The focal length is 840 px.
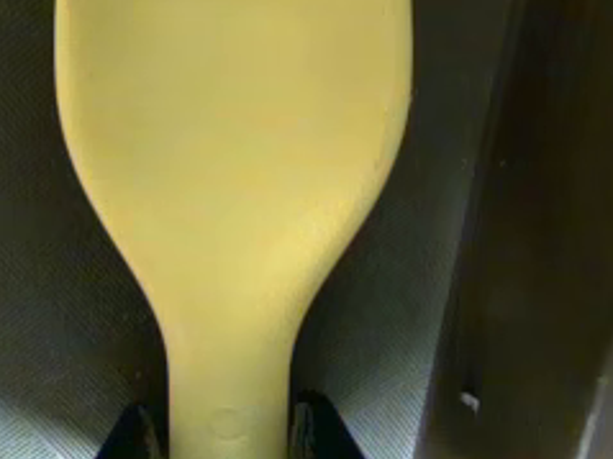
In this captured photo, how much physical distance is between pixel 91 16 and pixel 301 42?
0.77 inches

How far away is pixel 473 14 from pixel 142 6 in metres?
0.035

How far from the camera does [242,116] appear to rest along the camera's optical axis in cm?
7.8

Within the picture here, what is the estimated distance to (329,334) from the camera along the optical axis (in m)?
0.098

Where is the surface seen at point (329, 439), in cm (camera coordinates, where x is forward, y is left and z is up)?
(8.1, -0.2, -2.0)

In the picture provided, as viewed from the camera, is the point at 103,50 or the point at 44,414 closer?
the point at 103,50

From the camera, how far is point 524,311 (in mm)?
91

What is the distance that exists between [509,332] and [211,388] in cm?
3.2

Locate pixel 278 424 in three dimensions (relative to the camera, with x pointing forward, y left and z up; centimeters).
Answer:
(8.8, 0.3, -2.0)

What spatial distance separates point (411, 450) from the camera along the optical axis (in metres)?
0.103

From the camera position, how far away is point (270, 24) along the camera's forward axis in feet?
0.249

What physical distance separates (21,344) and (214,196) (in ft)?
0.101

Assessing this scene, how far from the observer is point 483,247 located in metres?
0.095

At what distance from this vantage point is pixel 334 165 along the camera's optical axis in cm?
8.0

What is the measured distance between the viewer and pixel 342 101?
7.9cm

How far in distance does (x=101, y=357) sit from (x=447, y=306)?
0.040 m

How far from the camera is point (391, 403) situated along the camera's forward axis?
10.1 cm

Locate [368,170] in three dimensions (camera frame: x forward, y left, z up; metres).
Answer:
(0.081, -0.006, 0.006)

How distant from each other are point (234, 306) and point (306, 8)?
3.0 centimetres
